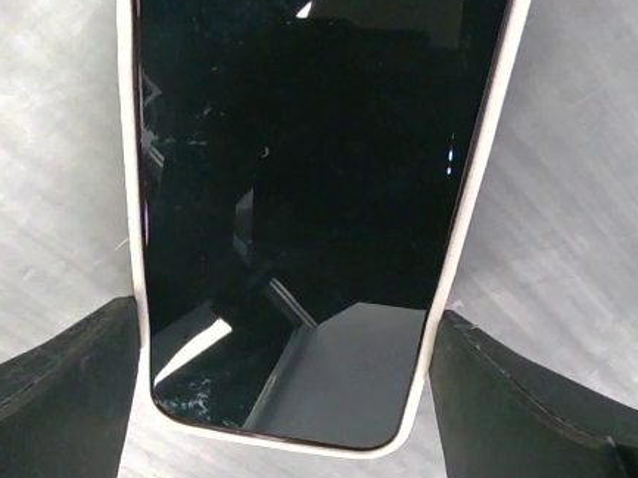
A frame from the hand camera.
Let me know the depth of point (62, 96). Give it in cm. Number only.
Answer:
12.4
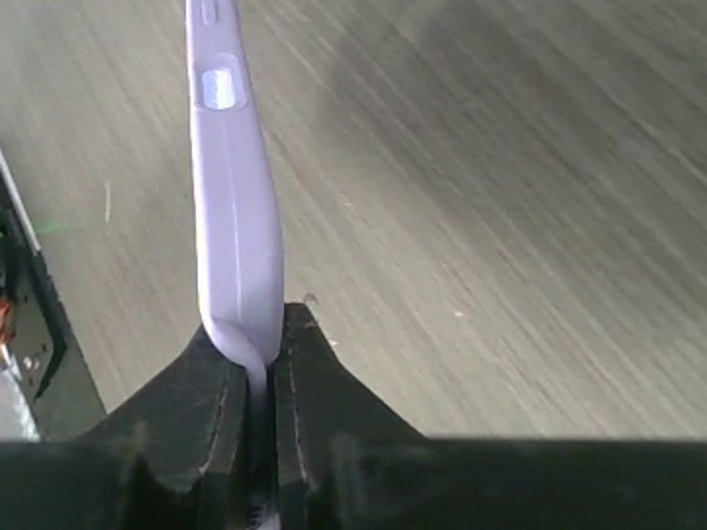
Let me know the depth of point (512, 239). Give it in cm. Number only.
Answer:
22.4
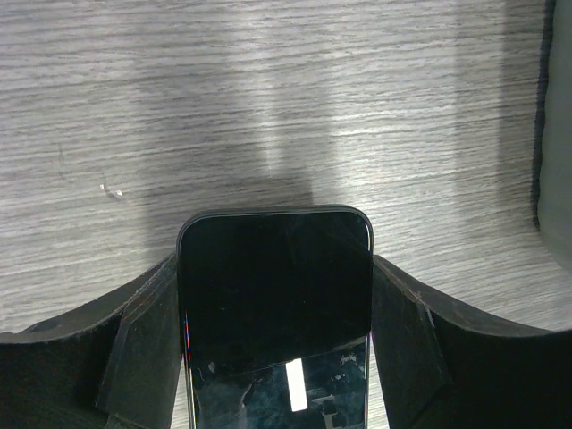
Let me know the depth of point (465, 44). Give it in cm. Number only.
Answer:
15.0
